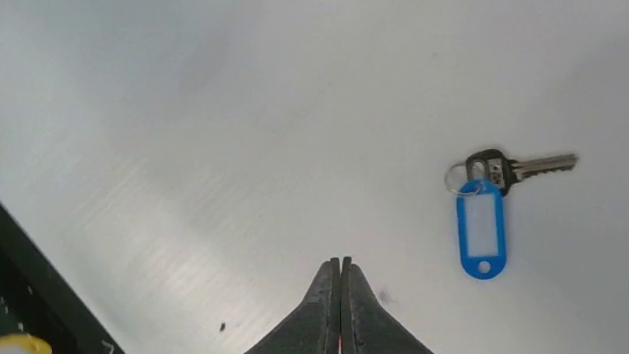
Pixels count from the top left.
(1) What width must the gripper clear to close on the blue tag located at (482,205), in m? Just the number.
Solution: 0.022
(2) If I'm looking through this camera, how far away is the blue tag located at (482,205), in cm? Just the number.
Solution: 24.7
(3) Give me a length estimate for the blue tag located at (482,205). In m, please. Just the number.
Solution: 0.049
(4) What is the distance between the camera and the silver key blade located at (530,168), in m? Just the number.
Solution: 0.244
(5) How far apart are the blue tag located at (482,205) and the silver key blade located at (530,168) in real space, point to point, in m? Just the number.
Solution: 0.029
